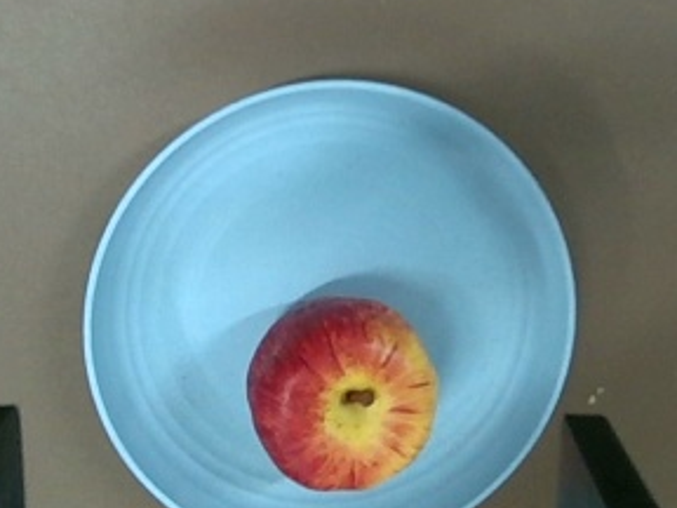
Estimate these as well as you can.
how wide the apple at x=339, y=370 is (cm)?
6.9cm
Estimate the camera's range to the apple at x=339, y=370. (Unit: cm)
32.8cm
